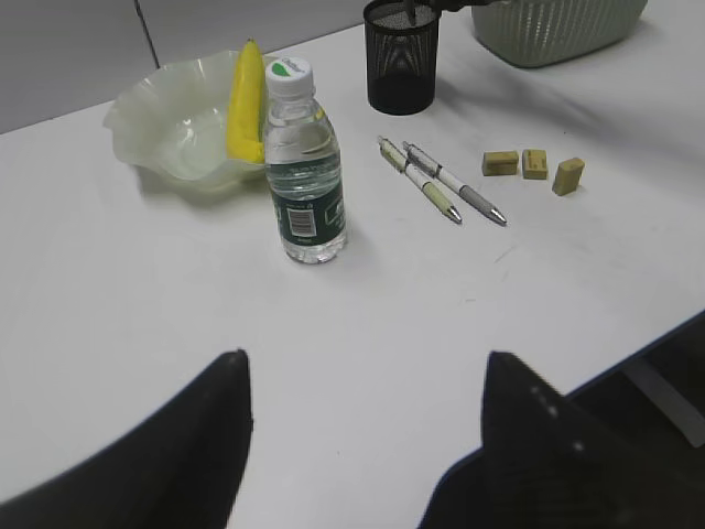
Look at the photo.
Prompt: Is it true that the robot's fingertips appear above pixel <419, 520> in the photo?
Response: Yep.

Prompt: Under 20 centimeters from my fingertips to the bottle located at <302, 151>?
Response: Nope.

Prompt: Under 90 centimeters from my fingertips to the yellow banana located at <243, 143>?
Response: Yep.

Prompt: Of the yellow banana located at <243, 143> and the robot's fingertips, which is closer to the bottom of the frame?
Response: The robot's fingertips.

